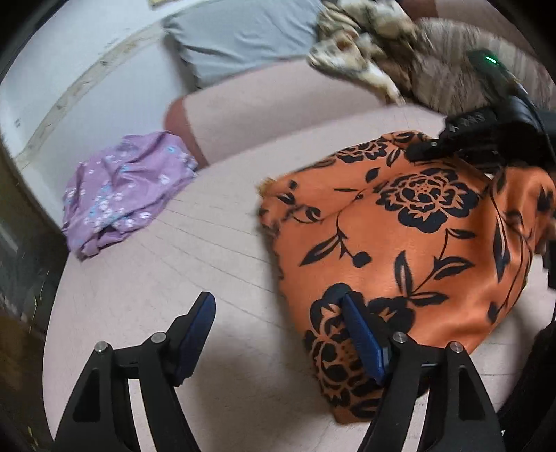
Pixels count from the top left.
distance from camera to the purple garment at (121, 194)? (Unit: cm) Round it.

Roughly 40 centimeters from the viewpoint.

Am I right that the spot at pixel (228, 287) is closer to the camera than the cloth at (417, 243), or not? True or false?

false

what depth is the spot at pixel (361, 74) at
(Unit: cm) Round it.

Depth: 47 centimeters.

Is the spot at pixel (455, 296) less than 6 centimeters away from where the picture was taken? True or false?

false

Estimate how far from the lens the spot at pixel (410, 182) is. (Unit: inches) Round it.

The spot at pixel (410, 182) sits about 6 inches away.

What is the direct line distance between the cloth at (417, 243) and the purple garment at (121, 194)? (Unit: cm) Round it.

Best guess: 55 centimeters.

